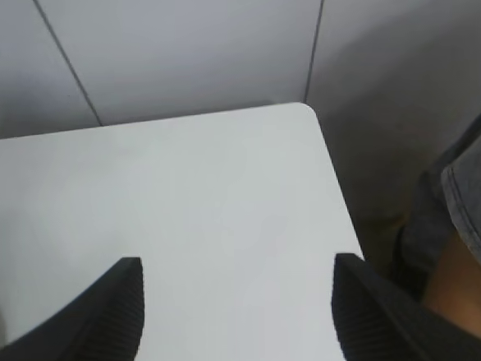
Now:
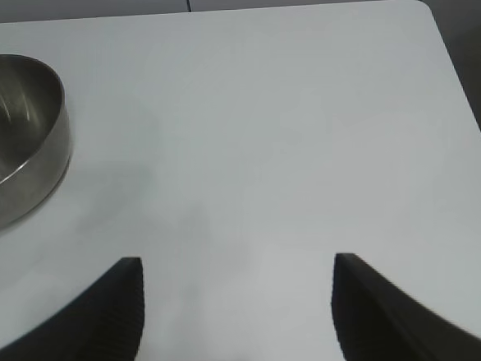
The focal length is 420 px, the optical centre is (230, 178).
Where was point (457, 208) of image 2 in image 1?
[329, 350]
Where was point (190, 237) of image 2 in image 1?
out of view
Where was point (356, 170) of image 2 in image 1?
[251, 320]
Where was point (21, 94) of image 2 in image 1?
out of view
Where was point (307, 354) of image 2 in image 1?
out of view
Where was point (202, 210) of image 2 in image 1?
out of view
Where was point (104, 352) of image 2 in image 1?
on the gripper
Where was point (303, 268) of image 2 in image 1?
out of view
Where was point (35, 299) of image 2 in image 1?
out of view
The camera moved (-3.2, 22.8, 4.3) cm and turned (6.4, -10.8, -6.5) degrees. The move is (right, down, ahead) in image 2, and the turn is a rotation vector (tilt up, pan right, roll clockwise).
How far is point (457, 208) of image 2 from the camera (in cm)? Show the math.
Match in image 1: (329, 350)
Lens distortion: small
Without the rotation = (329, 350) rotated by (-6.4, 10.8, 6.5) degrees = (400, 437)
Parallax in y = 437 − 208 = 229 px
Pixels from centre = 437 − 178 = 259 px
Depth = (focal length × move down − pixels from centre × move ahead) ÷ parallax = (420 × 22.8 − 259 × 4.3) ÷ 229 = (9576 − 1113.7) ÷ 229 = 8462.3 ÷ 229 = 37.0 cm
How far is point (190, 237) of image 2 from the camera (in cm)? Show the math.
Match in image 1: out of view, so can't triangulate
Depth by eye ≈ 36.8 cm
